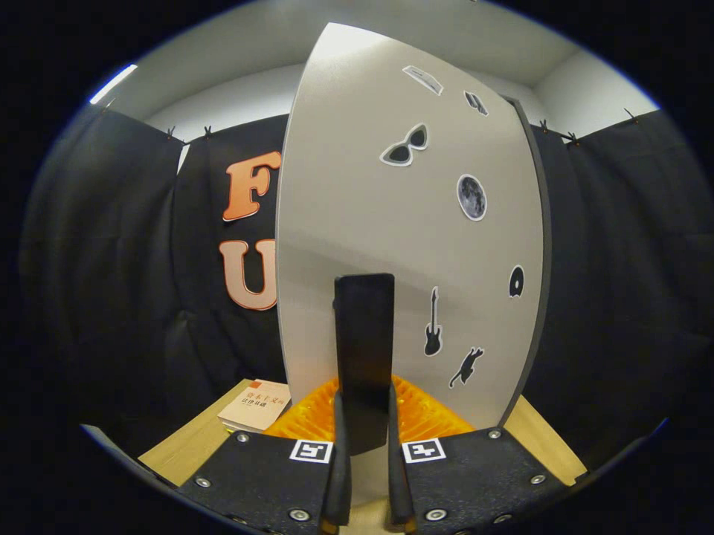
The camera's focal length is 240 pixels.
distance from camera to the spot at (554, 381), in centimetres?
67.5
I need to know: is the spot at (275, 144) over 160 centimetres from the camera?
no
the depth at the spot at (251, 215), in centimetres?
79.8
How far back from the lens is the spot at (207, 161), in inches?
33.9
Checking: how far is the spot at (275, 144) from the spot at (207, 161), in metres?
0.380
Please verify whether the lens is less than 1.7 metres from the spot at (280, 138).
yes
